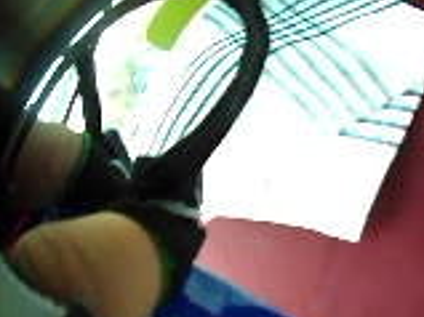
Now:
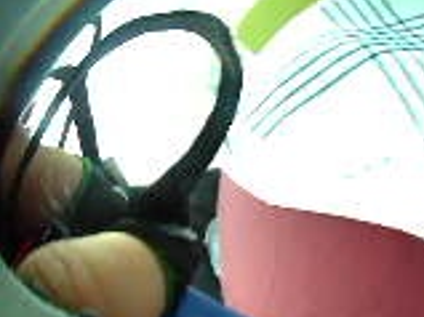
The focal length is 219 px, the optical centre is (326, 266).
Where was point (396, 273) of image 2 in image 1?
[322, 262]
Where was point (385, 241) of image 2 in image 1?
[307, 234]
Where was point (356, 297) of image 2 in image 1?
[296, 285]
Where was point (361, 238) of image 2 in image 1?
[287, 234]
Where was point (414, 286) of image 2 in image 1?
[340, 271]
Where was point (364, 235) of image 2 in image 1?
[288, 231]
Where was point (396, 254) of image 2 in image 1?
[318, 245]
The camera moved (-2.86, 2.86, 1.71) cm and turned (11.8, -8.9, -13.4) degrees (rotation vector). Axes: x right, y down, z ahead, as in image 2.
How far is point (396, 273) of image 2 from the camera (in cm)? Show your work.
In image 1: (322, 262)
Lens distortion: small
Corrected for the turn = (322, 262) rotated by (-11.8, 8.9, 13.4) degrees = (352, 311)
Shift in x = 352 − 396 = -44 px
Pixels from centre = 352 − 326 = 26 px
Depth = (focal length × move right − pixels from centre × move ahead) / shift = (219 × (-2.86) − 26 × 1.71) / (-44) = (-626.34 − 44.46) / (-44) = -670.8 / (-44) = 15.2 cm
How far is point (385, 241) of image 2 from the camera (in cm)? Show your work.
In image 1: (307, 234)
Lens distortion: small
Corrected for the turn = (307, 234) rotated by (-11.8, 8.9, 13.4) degrees = (344, 279)
Shift in x = 344 − 385 = -41 px
Pixels from centre = 344 − 326 = 18 px
Depth = (focal length × move right − pixels from centre × move ahead) / shift = (219 × (-2.86) − 18 × 1.71) / (-41) = (-626.34 − 30.78) / (-41) = -657.12 / (-41) = 16.0 cm
